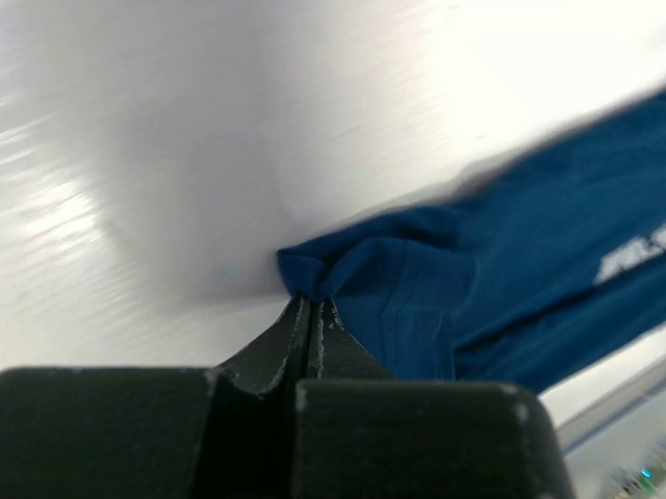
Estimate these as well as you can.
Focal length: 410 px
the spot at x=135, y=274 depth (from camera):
5 in
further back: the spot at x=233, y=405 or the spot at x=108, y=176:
the spot at x=108, y=176
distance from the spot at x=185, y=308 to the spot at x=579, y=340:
10 in
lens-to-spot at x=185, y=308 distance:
5 in
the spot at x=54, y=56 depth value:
3 in
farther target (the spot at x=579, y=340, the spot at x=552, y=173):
the spot at x=579, y=340
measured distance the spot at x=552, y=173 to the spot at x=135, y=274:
7 in
